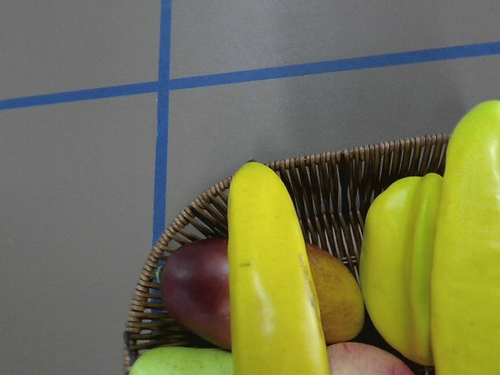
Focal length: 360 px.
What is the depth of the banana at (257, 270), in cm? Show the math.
True span ≈ 3.6 cm
Edges: (228, 272), (310, 267)
Apparent span = √((310 - 228)² + (272 - 267)²) = 82 px
Depth = focal length × true span / apparent span = 360 × 3.6 / 82 = 15.8 cm
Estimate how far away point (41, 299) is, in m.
0.288
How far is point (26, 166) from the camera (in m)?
0.315
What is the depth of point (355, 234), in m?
0.251
